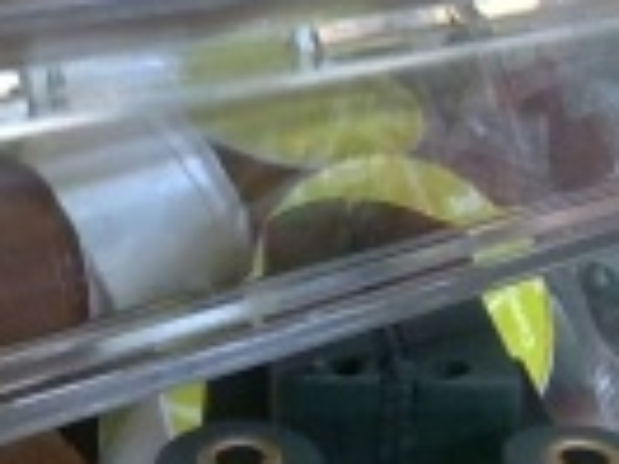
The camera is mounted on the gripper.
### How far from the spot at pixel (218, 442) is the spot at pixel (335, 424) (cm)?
1.2

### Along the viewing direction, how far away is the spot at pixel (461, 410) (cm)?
8.7

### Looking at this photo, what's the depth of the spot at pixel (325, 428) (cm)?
8.8

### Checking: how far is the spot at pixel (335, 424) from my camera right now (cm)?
8.8

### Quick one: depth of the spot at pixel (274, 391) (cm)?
9.0

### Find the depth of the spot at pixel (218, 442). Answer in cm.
8.0

